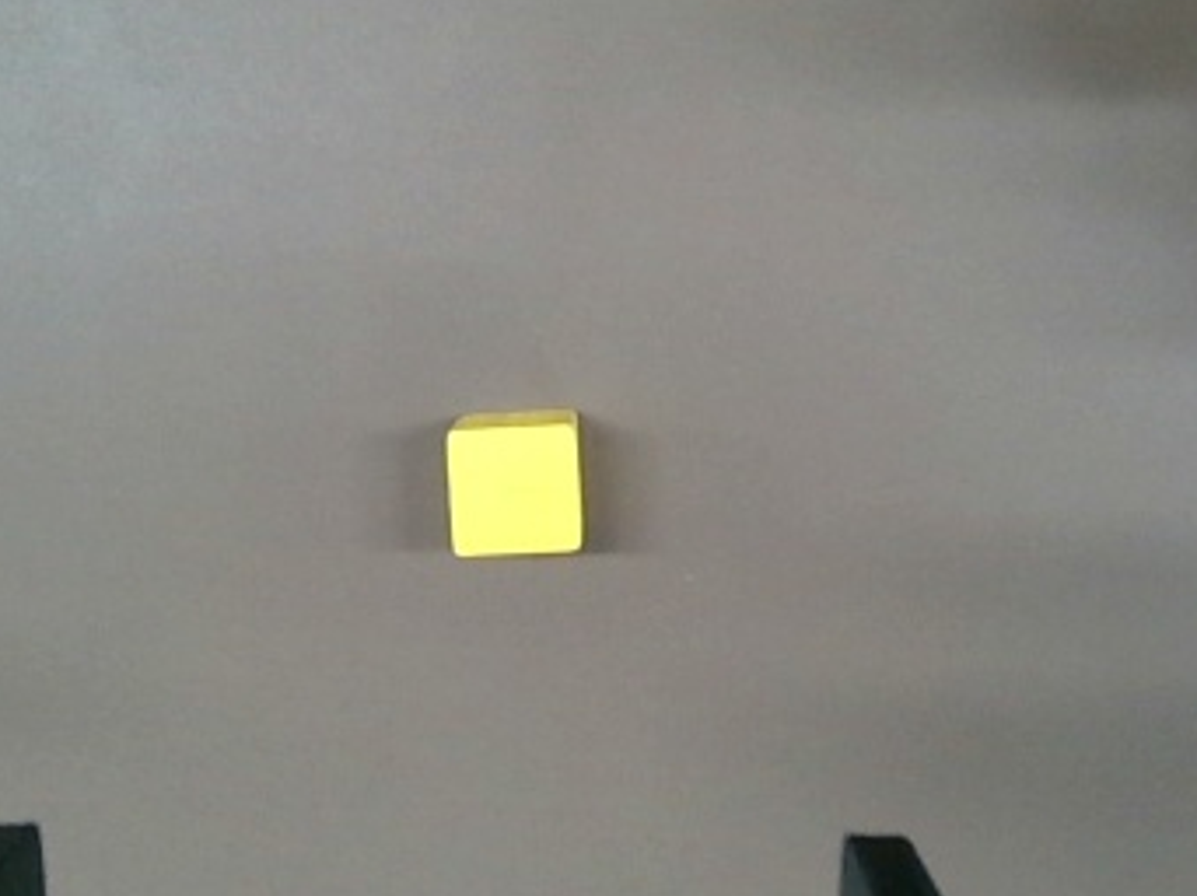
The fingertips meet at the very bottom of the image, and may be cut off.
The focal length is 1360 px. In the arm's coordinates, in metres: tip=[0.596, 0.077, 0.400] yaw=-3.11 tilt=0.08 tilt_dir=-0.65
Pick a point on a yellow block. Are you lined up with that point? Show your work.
Yellow block: pixel (509, 484)
Going straight down, the gripper lands at: (566, 472)
Error right in the image ≈ -0.022 m
Error up in the image ≈ -0.005 m
Image right, in the arm's axes = (cos(yaw), sin(yaw)) = (cos(-3.11), sin(-3.11)) = (-1.000, -0.032)
Image up, in the arm's axes = (-sin(yaw), cos(yaw)) = (0.032, -1.000)
Move = error right * image right + error up * image up = -0.022 * (-1.000, -0.032) + (-0.005) * (0.032, -1.000) = (0.022, 0.006) m
Goal = tip + move = (0.596, 0.077) + (0.022, 0.006) = (0.618, 0.083) m
Length of the move = sqrt(0.022^2 + 0.006^2) = 0.023 m
Lined up (within 0.02 m)? 0.023 >= 0.02, so no
